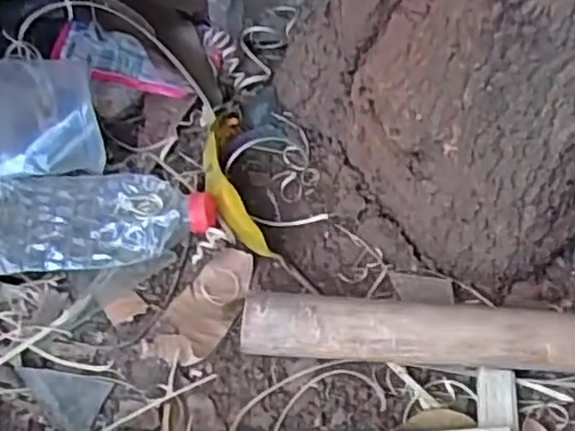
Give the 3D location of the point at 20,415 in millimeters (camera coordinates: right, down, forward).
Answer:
(-183, 138, 489)

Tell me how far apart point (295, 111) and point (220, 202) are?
11.5cm

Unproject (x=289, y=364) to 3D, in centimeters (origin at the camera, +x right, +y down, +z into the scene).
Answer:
(0.2, 10.8, 50.1)

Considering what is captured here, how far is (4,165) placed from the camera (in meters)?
0.555

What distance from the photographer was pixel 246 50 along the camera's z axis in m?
0.655

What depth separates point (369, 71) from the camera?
1.478 feet

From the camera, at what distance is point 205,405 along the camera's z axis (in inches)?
19.40

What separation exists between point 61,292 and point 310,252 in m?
0.193

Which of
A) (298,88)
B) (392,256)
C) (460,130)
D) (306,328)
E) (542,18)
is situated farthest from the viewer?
(298,88)

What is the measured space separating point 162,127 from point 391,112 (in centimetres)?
25.5

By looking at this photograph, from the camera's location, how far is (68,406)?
494mm

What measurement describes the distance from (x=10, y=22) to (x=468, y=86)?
42.1 cm

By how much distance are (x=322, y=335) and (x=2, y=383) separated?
0.749 ft

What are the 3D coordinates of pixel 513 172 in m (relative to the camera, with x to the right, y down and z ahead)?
(0.146, -0.028, 0.433)

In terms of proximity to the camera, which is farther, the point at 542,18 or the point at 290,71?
the point at 290,71

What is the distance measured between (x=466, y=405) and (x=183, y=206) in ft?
0.870

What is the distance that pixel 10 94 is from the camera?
588 mm

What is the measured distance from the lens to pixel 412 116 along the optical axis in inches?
17.42

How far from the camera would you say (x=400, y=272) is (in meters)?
0.538

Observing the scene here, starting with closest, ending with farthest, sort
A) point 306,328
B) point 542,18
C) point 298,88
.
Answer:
point 542,18 → point 306,328 → point 298,88

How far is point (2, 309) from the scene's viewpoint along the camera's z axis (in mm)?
528

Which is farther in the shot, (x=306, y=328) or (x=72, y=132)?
(x=72, y=132)

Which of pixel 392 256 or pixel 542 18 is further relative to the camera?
pixel 392 256
